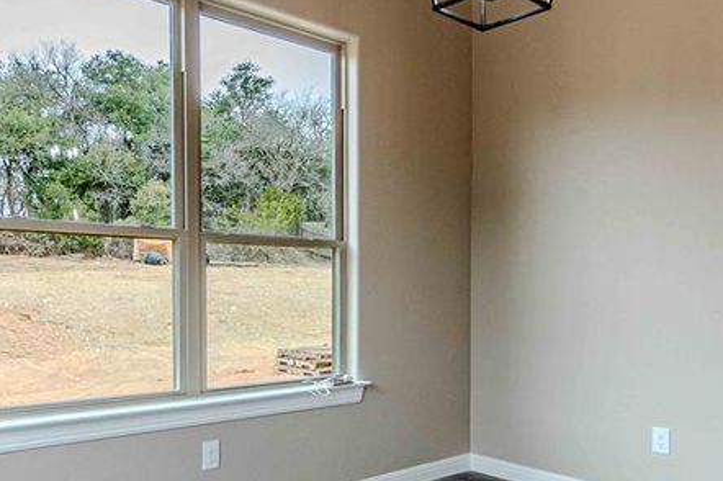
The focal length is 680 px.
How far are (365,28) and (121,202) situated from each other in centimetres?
166

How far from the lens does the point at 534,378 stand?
12.8 ft

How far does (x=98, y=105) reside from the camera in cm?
283

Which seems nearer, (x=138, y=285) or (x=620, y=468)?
(x=138, y=285)

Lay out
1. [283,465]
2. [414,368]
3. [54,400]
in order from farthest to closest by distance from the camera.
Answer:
[414,368] > [283,465] > [54,400]

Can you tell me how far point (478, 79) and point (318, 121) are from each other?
1199 millimetres

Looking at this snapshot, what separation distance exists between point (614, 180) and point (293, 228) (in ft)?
5.49

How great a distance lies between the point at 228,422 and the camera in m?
3.05

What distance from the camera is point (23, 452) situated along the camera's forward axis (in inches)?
96.5

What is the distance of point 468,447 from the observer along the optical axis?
420 cm

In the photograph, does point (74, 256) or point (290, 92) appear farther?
point (290, 92)

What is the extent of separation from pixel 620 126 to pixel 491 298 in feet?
3.91

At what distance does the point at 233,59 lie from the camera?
3324 millimetres

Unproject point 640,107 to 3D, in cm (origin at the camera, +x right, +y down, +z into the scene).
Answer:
(139, -65, 355)

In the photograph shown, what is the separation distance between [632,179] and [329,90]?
1.62 metres

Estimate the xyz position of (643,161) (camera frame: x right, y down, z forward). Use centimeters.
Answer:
(140, -38, 351)

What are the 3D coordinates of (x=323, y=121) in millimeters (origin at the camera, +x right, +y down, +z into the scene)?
(-206, -605, 3666)

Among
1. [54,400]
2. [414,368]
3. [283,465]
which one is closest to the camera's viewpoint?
[54,400]

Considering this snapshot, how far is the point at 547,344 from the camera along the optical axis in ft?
12.6

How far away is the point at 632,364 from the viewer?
3.48 metres

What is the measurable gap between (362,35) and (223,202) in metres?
1.23

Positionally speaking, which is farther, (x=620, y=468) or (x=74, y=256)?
(x=620, y=468)

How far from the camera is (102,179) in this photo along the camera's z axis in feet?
9.23
